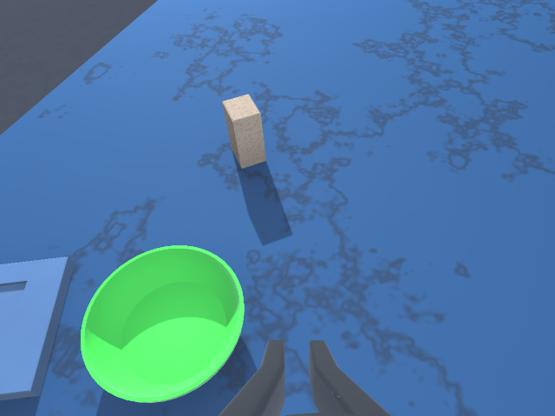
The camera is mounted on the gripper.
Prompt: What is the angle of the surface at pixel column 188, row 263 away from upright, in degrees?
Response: 29

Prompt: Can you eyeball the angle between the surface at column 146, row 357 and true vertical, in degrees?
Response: 90

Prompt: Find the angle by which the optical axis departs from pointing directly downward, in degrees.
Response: 39

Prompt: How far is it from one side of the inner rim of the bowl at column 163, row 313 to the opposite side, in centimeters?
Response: 8.6

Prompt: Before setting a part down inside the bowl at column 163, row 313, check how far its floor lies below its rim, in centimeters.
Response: 2.2

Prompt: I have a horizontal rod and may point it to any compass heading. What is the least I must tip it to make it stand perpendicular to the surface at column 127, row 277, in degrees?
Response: 22

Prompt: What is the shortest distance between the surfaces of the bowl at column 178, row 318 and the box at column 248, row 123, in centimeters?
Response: 9.7

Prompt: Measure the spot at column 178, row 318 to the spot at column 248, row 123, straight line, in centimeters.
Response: 14.7

